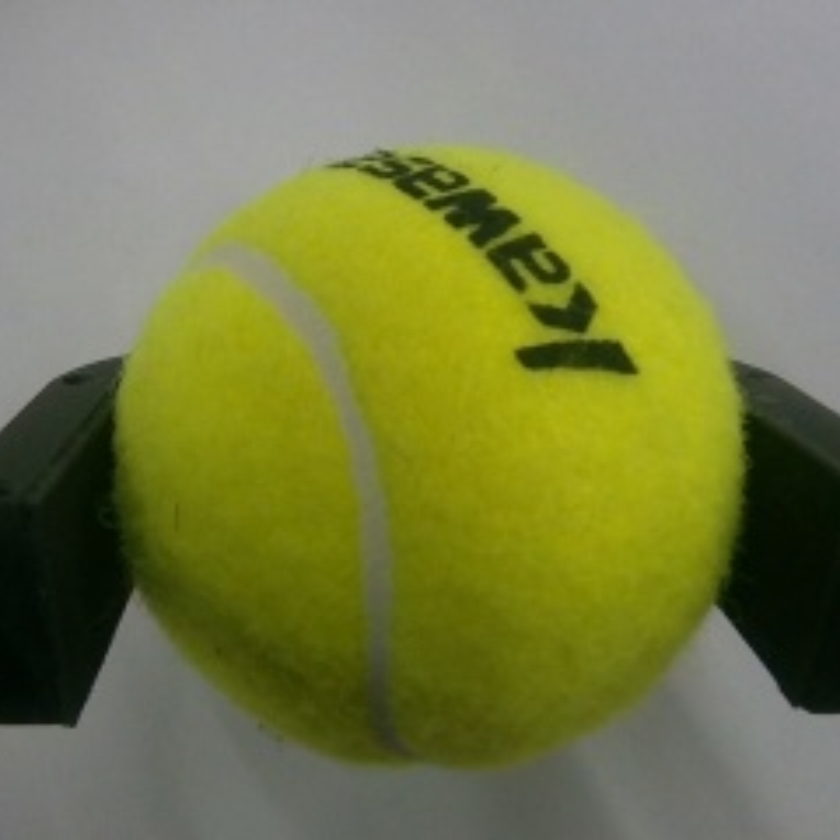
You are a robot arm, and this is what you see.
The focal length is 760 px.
Q: In the real world, how wide is the ball?
A: 6.5 centimeters.
Q: In this picture, how far from the camera is the ball?
A: 6.4 centimeters.
